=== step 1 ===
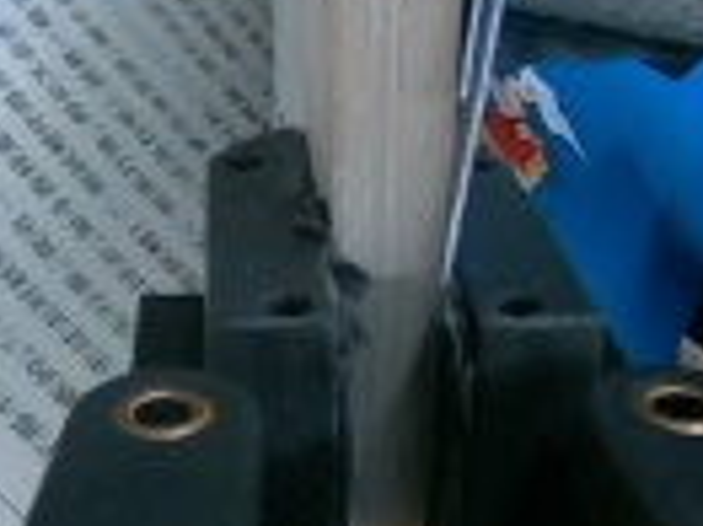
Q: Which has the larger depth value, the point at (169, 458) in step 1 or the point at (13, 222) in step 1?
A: the point at (13, 222) in step 1
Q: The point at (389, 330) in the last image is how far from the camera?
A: 9.8 cm
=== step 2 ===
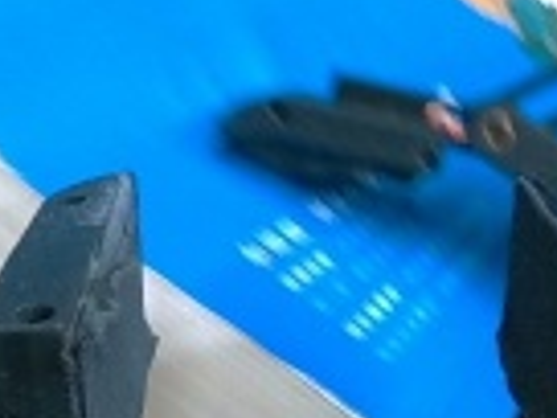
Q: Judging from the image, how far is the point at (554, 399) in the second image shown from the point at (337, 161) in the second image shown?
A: 8.0 cm
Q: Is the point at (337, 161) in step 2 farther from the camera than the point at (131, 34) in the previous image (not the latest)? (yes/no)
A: no
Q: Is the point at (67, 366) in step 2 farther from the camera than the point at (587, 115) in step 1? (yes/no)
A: no
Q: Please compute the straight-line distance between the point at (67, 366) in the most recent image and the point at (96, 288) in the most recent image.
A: 1.2 cm
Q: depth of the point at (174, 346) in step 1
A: 9.5 cm
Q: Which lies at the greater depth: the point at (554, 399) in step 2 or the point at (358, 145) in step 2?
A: the point at (358, 145) in step 2
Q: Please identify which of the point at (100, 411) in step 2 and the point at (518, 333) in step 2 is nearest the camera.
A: the point at (100, 411) in step 2
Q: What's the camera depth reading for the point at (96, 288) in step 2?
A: 8.6 cm
